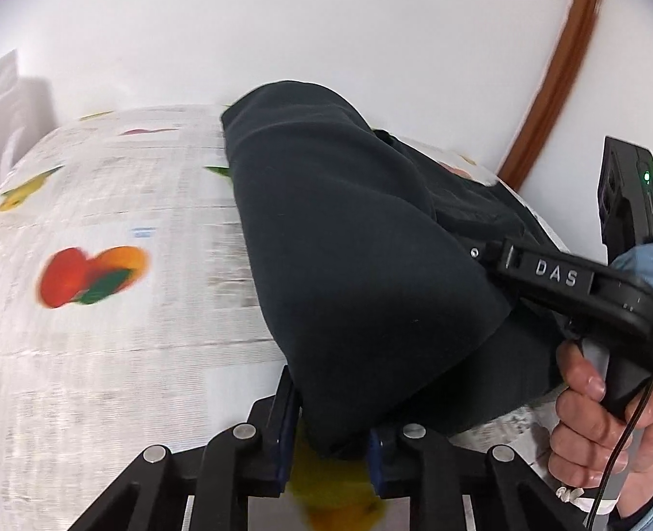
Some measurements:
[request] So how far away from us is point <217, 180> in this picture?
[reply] 23.0 centimetres.
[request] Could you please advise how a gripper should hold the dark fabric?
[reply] Gently, by its edges.
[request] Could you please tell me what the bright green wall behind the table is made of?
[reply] The wall behind the table is actually white, and its material isn't clear from the photo.
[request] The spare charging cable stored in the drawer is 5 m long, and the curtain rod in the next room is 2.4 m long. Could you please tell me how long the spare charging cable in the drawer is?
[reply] The spare charging cable is 5 m long.
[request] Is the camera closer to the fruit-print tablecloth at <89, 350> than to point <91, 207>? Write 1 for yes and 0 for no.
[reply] 1
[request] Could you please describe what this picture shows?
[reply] A piece of dark fabric is being held up by grippers over a table covered with a fruit-print cloth, with a person's hand visible at the right.
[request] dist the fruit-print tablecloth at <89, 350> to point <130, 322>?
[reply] 2.6 centimetres.
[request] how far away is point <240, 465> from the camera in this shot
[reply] 6.1 centimetres.
